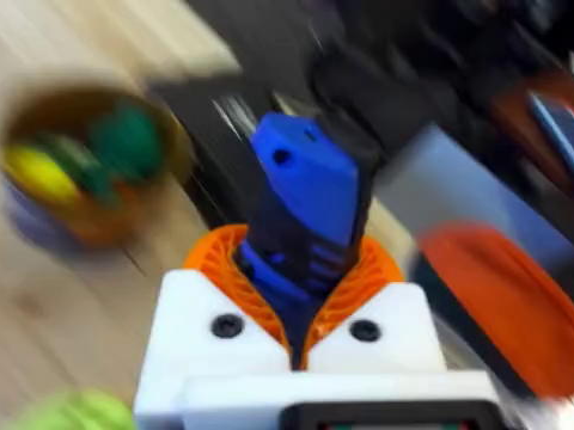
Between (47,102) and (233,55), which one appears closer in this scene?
(47,102)

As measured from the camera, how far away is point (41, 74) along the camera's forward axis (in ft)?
1.516

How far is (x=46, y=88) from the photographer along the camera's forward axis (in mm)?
345

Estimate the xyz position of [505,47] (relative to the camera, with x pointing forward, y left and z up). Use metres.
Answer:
(1.807, -0.909, 0.701)

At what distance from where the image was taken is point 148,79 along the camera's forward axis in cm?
44.5

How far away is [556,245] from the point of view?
140.1cm

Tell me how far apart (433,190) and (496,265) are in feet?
3.338

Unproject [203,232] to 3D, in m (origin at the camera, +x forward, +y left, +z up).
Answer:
(0.445, 0.084, -0.018)

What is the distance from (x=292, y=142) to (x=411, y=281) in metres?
0.363

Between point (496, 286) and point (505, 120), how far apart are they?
95.3 cm

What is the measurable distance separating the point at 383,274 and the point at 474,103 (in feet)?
6.765

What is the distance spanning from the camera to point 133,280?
38.4 centimetres

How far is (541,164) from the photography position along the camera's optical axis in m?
1.200

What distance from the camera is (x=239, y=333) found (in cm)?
11.7

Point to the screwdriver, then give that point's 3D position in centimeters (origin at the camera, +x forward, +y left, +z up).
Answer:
(300, 215), at (14.4, -0.5, 0.0)

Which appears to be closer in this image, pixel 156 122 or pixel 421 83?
pixel 156 122

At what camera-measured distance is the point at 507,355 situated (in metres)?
0.434

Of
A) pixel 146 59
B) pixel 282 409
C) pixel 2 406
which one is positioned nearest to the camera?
pixel 282 409
